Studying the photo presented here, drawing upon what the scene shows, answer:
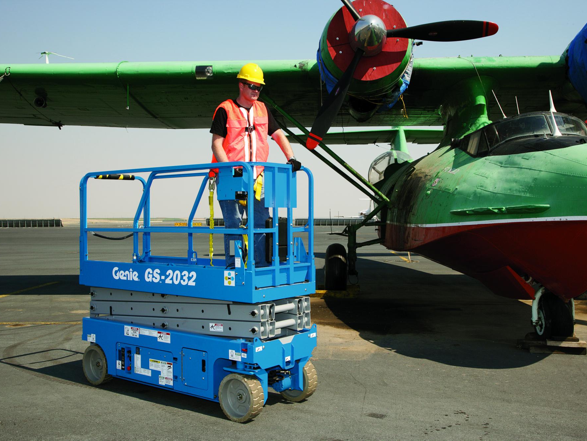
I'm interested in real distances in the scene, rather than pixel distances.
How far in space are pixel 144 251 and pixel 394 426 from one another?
3.33 meters

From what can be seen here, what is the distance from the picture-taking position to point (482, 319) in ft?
27.9

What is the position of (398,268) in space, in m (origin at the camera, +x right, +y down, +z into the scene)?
(3.50, 1.58, 17.13)

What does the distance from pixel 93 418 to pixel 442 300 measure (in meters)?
7.87

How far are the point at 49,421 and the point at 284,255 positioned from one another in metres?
2.28

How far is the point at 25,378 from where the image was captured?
17.2ft

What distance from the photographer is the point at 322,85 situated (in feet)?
34.9

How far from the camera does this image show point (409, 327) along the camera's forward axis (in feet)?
25.7

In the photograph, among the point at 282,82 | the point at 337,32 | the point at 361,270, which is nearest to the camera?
the point at 337,32

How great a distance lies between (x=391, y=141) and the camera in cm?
1659

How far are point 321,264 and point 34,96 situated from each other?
34.3ft

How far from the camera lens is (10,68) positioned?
34.6 ft

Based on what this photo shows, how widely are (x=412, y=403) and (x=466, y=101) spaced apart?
7111 millimetres

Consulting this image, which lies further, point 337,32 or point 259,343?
point 337,32

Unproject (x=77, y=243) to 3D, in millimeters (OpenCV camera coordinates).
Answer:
(-12872, 1360, 30992)

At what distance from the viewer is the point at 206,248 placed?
2426 centimetres

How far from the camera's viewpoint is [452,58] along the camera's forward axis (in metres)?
10.1

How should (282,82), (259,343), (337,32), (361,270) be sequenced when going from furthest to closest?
(361,270), (282,82), (337,32), (259,343)

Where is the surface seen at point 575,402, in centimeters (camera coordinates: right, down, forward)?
(250, 161, 455)

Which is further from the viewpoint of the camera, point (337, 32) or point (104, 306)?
point (337, 32)

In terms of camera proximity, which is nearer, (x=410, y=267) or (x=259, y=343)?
(x=259, y=343)

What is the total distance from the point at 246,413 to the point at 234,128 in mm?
2573

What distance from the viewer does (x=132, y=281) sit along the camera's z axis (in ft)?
15.9
